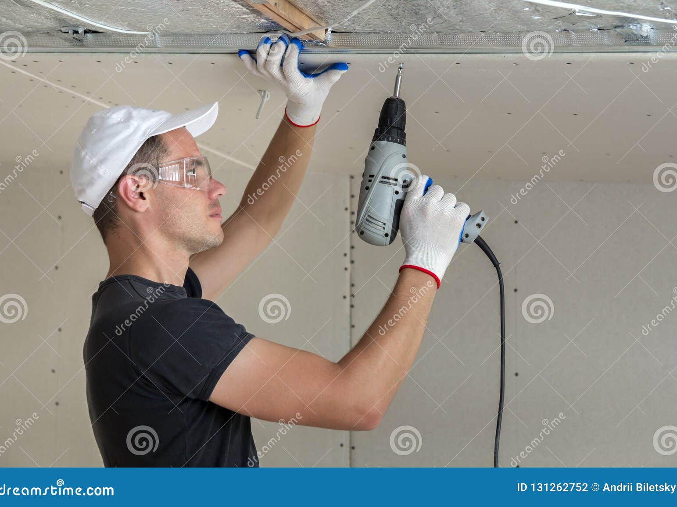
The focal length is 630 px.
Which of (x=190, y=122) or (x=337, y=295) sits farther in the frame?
(x=337, y=295)

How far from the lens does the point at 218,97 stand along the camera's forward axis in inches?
54.6

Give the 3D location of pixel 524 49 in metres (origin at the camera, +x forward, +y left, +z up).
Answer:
(1.02, -0.30, 0.33)

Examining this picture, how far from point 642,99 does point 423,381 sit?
3.94ft

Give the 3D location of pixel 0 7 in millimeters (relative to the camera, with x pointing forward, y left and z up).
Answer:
(1099, 586, 427)

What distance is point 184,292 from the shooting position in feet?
3.98

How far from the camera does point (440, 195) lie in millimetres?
1132

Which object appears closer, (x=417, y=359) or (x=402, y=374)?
(x=402, y=374)

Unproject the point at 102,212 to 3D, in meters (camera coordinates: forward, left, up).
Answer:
(1.23, 0.46, 0.08)

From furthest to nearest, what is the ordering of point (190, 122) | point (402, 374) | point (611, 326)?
point (611, 326) > point (190, 122) > point (402, 374)

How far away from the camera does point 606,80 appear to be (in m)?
1.08

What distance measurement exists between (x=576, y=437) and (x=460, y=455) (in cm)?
36

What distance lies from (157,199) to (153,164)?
69mm

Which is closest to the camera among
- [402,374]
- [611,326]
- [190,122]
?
[402,374]

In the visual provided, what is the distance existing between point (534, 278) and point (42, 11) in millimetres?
1523

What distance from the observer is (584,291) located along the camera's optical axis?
1952 millimetres

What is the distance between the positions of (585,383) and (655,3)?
1309 mm

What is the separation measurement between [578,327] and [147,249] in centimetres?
136

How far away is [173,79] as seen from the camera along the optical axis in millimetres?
1297

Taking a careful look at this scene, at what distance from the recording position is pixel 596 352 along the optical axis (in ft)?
6.31

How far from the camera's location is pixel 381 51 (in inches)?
42.6

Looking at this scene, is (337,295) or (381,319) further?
(337,295)

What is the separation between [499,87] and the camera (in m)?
1.17
